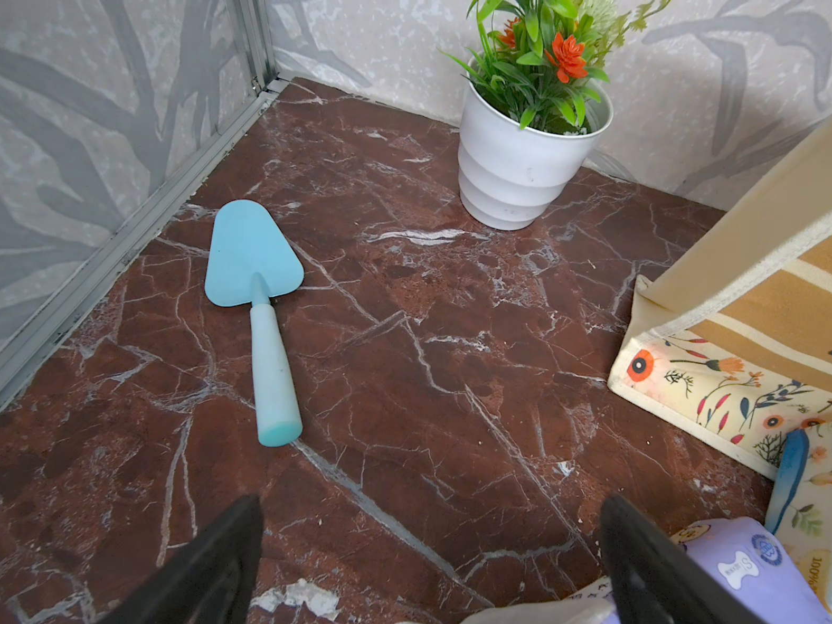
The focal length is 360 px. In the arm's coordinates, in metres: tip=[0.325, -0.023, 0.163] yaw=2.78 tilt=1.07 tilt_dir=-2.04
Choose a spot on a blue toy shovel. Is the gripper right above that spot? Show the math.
Blue toy shovel: pixel (255, 269)
Where the gripper would land: (389, 546)
Gap right in the image ≈ -0.123 m
Gap up in the image ≈ 0.180 m
Image right, in the arm's axes = (cos(yaw), sin(yaw)) = (cos(2.78), sin(2.78)) = (-0.935, 0.354)
Image up, in the arm's axes = (-sin(yaw), cos(yaw)) = (-0.354, -0.935)
Move = gap right × image right + gap up × image up = -0.123 × (-0.935, 0.354) + 0.180 × (-0.354, -0.935) = (0.051, -0.212) m
New position = tip + move = (0.325, -0.023) + (0.051, -0.212) = (0.376, -0.235) m
Length of the move = √(0.051² + (-0.212)²) = 0.218 m
Lined up (within 0.02 m)? 0.218 ≥ 0.02, so no
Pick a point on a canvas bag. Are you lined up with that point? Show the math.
Canvas bag: pixel (786, 331)
Where the gripper would land: (389, 546)
Gap right in the image ≈ 0.231 m
Gap up in the image ≈ 0.102 m
Image right, in the arm's axes = (cos(yaw), sin(yaw)) = (cos(2.78), sin(2.78)) = (-0.935, 0.354)
Image up, in the arm's axes = (-sin(yaw), cos(yaw)) = (-0.354, -0.935)
Move = gap right × image right + gap up × image up = 0.231 × (-0.935, 0.354) + 0.102 × (-0.354, -0.935) = (-0.252, -0.014) m
New position = tip + move = (0.325, -0.023) + (-0.252, -0.014) = (0.073, -0.037) m
Length of the move = √((-0.252)² + (-0.014)²) = 0.252 m
Lined up (within 0.02 m)? 0.252 ≥ 0.02, so no
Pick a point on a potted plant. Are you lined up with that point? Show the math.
Potted plant: pixel (537, 115)
Where the gripper would land: (389, 546)
Gap right in the image ≈ 0.086 m
Gap up in the image ≈ 0.260 m
Image right, in the arm's axes = (cos(yaw), sin(yaw)) = (cos(2.78), sin(2.78)) = (-0.935, 0.354)
Image up, in the arm's axes = (-sin(yaw), cos(yaw)) = (-0.354, -0.935)
Move = gap right × image right + gap up × image up = 0.086 × (-0.935, 0.354) + 0.260 × (-0.354, -0.935) = (-0.172, -0.213) m
New position = tip + move = (0.325, -0.023) + (-0.172, -0.213) = (0.153, -0.236) m
Length of the move = √((-0.172)² + (-0.213)²) = 0.274 m
Lined up (within 0.02 m)? 0.274 ≥ 0.02, so no
